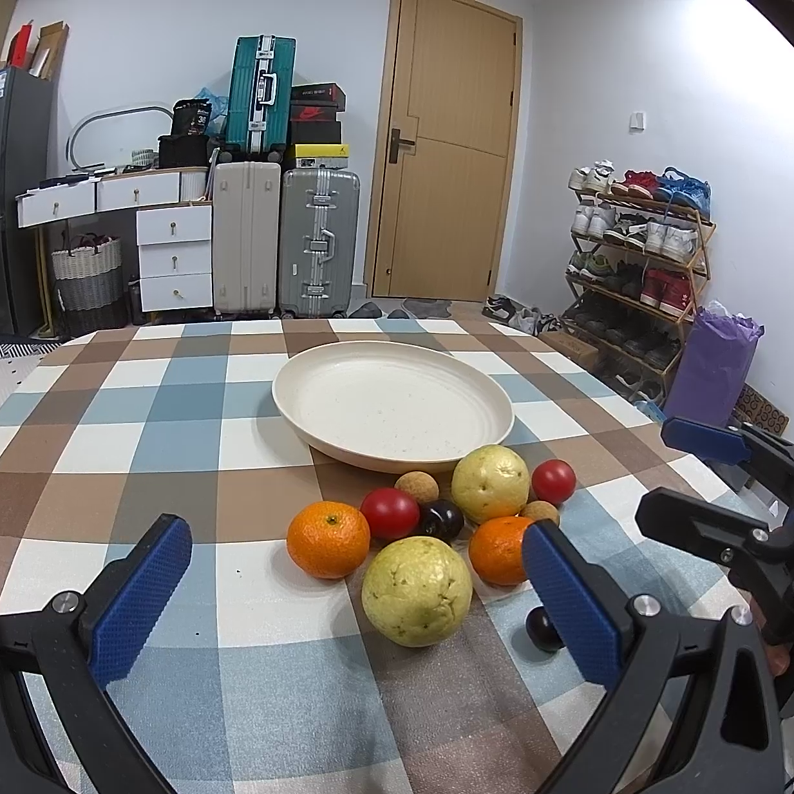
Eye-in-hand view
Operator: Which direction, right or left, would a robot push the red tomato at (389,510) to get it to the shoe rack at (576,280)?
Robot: right
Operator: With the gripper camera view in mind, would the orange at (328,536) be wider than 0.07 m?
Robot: no
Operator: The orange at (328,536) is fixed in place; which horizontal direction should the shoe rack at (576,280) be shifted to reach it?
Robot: left
